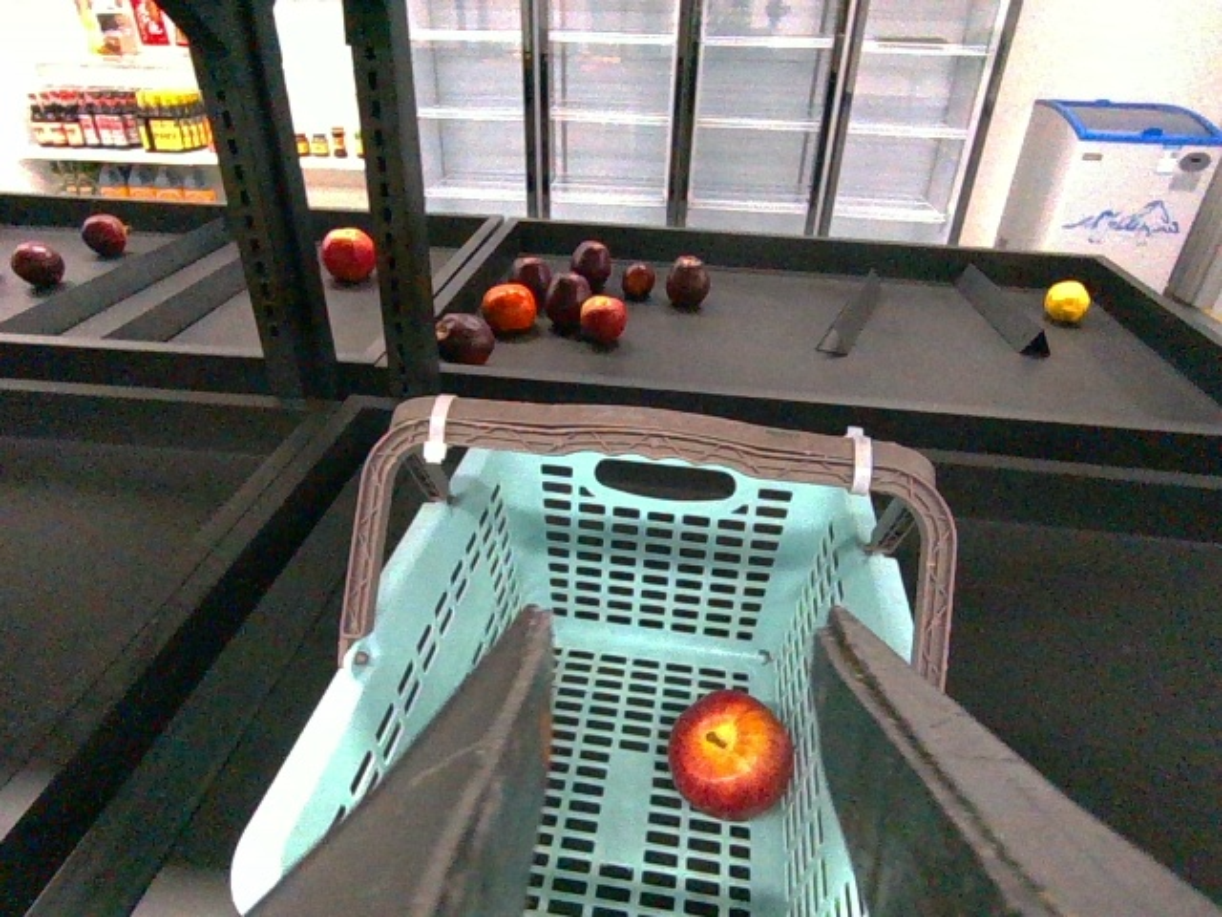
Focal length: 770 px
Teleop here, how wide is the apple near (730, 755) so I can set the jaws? 8.1 centimetres
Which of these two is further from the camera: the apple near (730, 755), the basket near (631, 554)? the basket
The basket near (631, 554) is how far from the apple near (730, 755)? 16.6 centimetres
